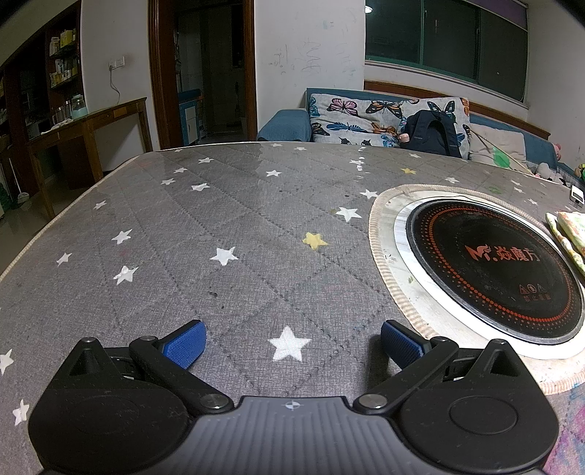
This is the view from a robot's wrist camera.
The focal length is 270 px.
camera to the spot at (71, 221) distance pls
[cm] 26.6 cm.
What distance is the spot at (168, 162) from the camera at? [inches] 16.0 in.
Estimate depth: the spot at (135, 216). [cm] 26.1 cm.
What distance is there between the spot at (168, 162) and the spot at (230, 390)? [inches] 16.1 in.
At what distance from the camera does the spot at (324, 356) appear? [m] 0.132 m.
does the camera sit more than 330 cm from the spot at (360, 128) No.
